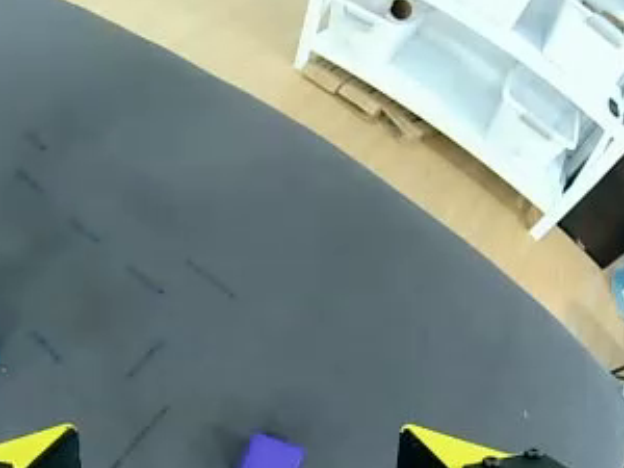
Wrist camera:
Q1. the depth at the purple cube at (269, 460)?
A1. I'd say 22.2 cm.

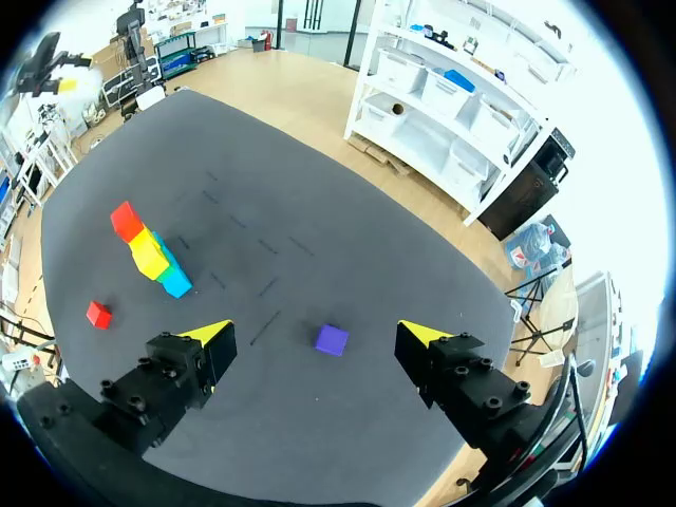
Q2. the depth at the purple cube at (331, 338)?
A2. I'd say 23.6 cm.

